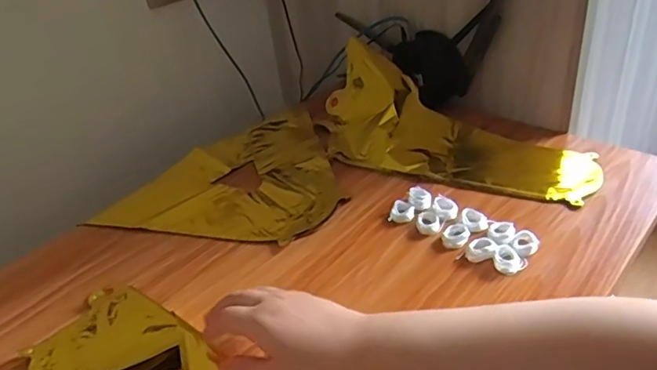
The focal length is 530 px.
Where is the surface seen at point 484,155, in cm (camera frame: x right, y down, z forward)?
(22.2, -4.2, 74.5)

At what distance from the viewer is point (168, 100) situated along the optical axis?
1.024 m

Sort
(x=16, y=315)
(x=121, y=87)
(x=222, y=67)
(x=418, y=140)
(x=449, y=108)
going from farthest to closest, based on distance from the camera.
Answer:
(x=121, y=87) → (x=222, y=67) → (x=449, y=108) → (x=418, y=140) → (x=16, y=315)

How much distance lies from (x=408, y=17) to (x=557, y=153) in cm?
30.1

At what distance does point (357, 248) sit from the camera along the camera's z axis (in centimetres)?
57.5

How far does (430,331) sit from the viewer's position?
38.0 centimetres

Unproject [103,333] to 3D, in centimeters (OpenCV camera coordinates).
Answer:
(-21.8, 14.4, 50.9)

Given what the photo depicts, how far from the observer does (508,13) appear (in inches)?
27.49

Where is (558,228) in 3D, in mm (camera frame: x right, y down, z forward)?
(245, 46, 560)

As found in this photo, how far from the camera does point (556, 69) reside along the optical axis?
27.48 inches

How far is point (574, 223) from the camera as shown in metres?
0.567

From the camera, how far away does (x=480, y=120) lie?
793 mm

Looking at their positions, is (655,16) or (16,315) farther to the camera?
(655,16)

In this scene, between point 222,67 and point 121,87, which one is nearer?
point 222,67

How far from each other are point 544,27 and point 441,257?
344mm

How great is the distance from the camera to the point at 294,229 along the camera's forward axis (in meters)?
0.608

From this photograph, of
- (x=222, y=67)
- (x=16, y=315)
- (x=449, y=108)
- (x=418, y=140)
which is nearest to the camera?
(x=16, y=315)

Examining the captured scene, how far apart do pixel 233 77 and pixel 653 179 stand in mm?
663

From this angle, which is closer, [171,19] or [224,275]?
[224,275]

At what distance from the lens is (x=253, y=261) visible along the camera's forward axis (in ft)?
1.887

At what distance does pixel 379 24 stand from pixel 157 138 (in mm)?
525

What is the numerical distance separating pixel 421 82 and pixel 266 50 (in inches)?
15.09

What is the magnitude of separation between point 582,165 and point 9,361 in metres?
0.680
